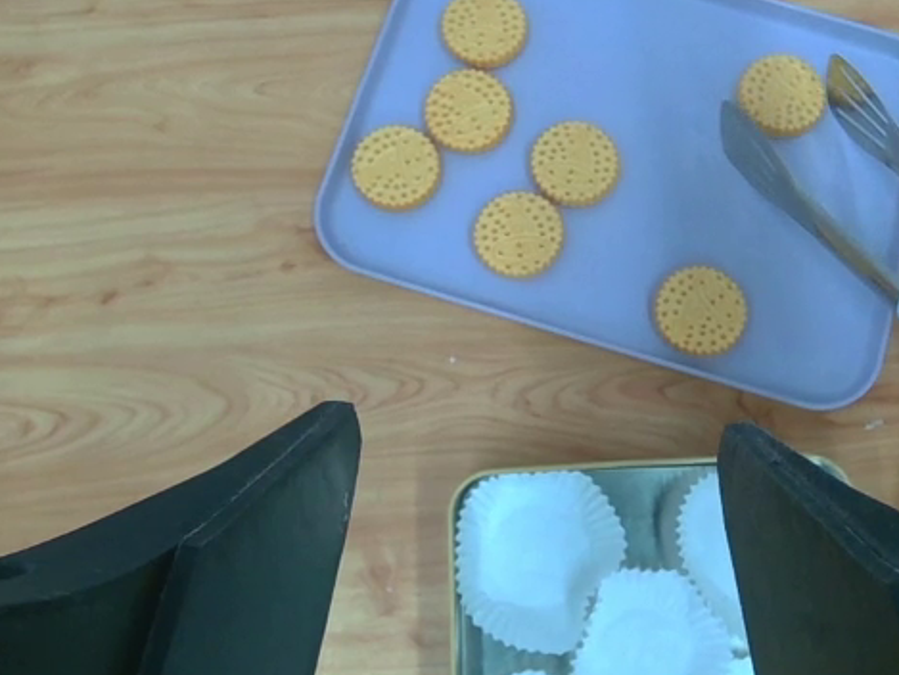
| the pale purple tray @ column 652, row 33 lateral offset from the jaws | right: 6 cm |
| the pale purple tray camera depth | 47 cm |
| the cookie @ column 574, row 152 L/R of the gripper | right |
